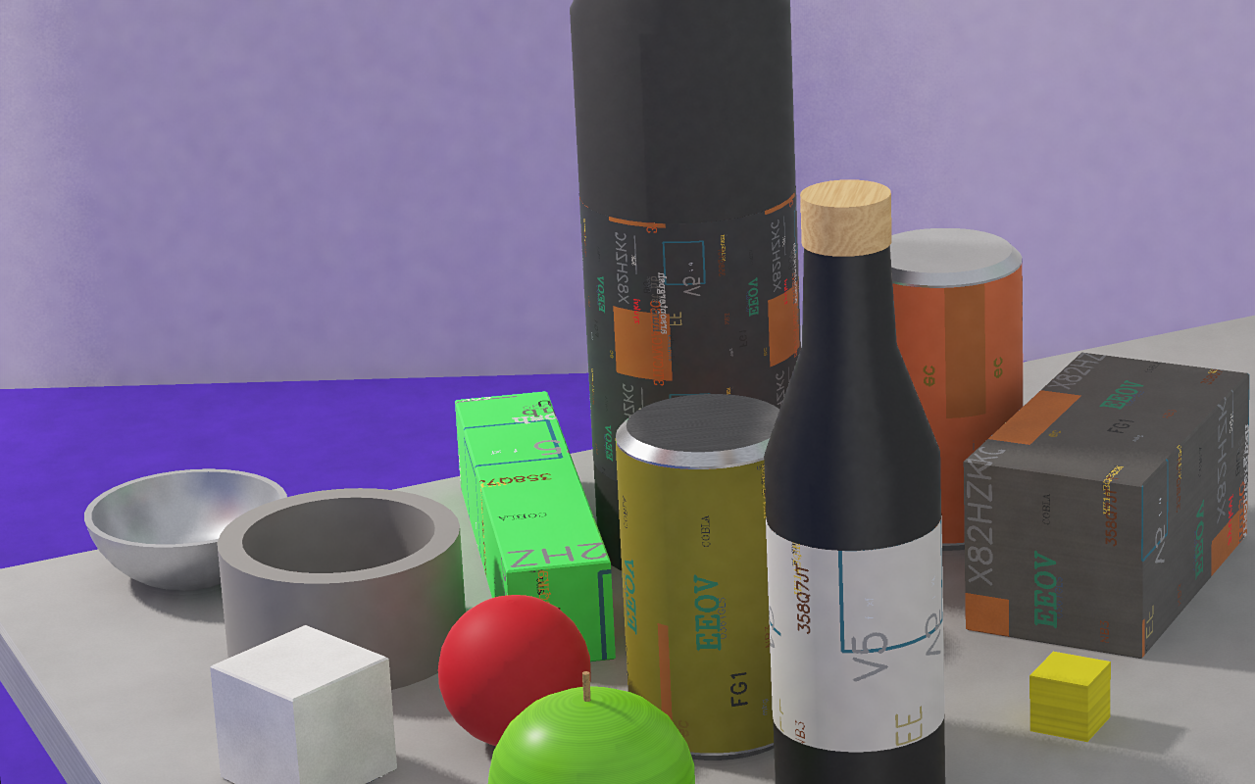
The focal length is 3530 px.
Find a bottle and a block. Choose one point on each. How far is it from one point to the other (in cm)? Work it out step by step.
Bottle: pixel (853, 521), depth ≈ 118.0 cm
Block: pixel (304, 712), depth ≈ 126.0 cm
Gap in the image plane ≈ 20.4 cm
Depth gap = 126.0 - 118.0 = 8.0 cm
Total distance = √(gap in the image plane² + depth gap²) = √(20.4² + 8.0²) = 21.9 cm
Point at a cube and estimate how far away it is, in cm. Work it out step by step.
Position in the image: (1070, 696)
Opposite edges: (1070, 655), (1070, 738)
Size in the image = 738 - 655 = 83 px
Actual size ≈ 3.1 cm
Distance from the camera = focal length × actual size / size in the image = 3530 × 3.1 / 83 = 131.8 cm
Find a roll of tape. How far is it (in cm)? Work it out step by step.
Position in the image: (350, 603)
Opposite edges: (223, 598), (462, 582)
Size in the image = √((462 - 223)² + (598 - 582)²) = 240 px
Actual size ≈ 9.3 cm
Distance from the camera = focal length × actual size / size in the image = 3530 × 9.3 / 240 = 136.8 cm
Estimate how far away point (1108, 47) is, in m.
4.17
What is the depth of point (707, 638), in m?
1.27
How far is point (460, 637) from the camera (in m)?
1.29
